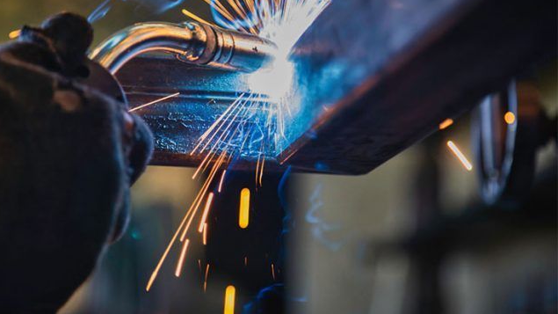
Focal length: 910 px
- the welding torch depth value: 58 cm
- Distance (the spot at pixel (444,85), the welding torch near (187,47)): 19 cm
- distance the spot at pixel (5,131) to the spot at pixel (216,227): 36 cm
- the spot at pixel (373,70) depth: 47 cm
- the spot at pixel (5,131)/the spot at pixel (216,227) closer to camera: the spot at pixel (5,131)
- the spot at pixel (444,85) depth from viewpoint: 46 cm
